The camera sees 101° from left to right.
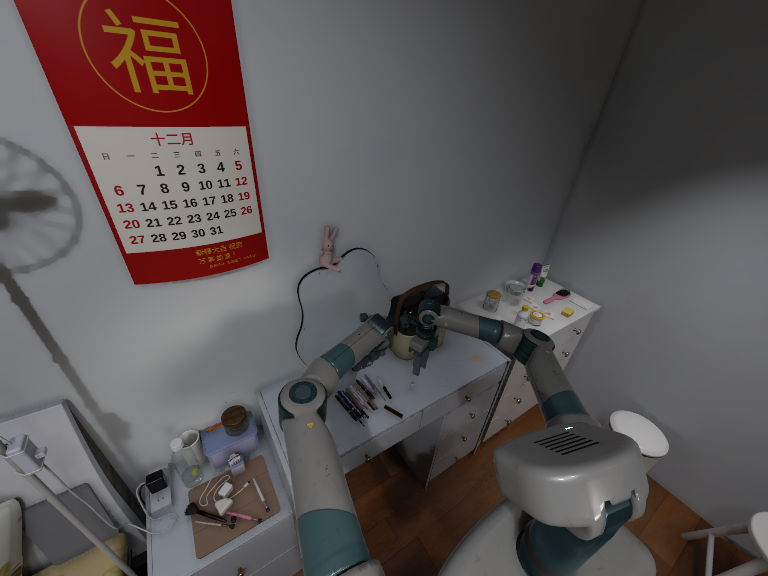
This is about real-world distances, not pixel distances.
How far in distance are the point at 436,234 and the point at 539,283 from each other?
35.25 inches

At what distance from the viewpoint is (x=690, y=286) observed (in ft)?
4.646

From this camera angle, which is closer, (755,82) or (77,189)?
(77,189)

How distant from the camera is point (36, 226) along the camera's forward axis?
2.128ft

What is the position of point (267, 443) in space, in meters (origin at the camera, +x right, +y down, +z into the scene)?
(-0.449, 0.599, 1.217)

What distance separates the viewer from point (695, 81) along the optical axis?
1249mm

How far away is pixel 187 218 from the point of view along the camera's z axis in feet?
2.509

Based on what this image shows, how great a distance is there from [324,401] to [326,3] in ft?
2.960

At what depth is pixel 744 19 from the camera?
111.4cm

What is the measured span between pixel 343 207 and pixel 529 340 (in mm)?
707

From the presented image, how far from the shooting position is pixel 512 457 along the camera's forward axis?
0.351 meters

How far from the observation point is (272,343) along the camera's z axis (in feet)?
3.697

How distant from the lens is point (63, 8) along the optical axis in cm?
53.3

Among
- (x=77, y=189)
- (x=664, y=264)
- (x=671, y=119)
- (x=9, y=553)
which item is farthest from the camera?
(x=664, y=264)

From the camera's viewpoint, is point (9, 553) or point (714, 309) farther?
point (714, 309)

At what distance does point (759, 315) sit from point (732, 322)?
0.277 ft

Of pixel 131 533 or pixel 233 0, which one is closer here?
pixel 233 0

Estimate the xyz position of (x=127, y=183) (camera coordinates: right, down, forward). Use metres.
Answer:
(-0.553, -0.225, 0.681)

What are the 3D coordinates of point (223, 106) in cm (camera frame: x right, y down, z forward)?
(-36.2, -41.0, 71.3)

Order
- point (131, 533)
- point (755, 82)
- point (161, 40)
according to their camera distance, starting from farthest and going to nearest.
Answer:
point (755, 82), point (131, 533), point (161, 40)

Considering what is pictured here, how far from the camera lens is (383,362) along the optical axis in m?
1.341

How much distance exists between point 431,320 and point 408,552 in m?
1.150

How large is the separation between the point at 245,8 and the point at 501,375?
1.498 meters
